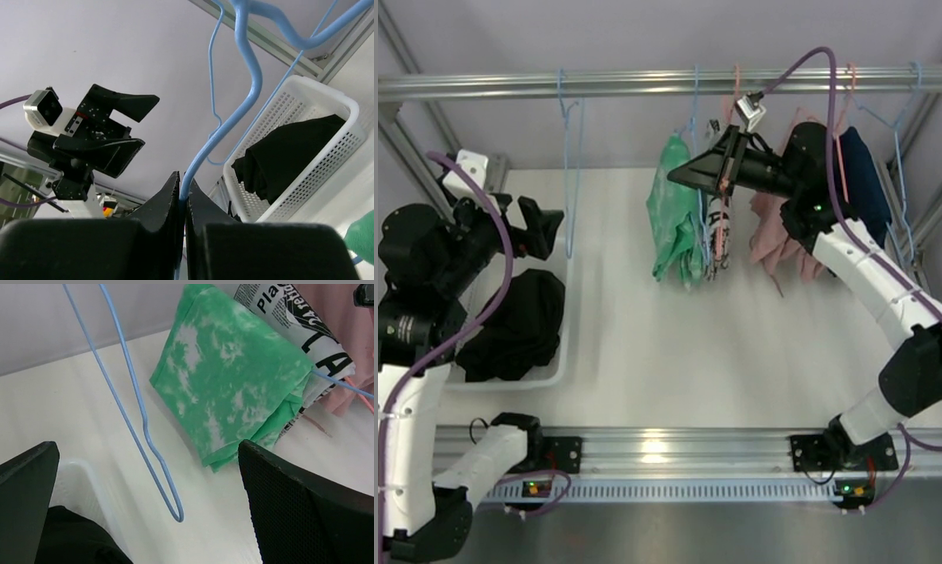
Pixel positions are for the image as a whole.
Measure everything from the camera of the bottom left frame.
Would the gripper still be short of the newsprint-pattern garment @ (282,296) after advancing 70 centimetres in the direction it points? (Y/N) -> N
Checking alignment with the black garment @ (83,559): does the arm go left or right? -> Left, as far as I can tell.
Would lining up on the newsprint-pattern garment @ (282,296) mean heading right? (Y/N) -> Y
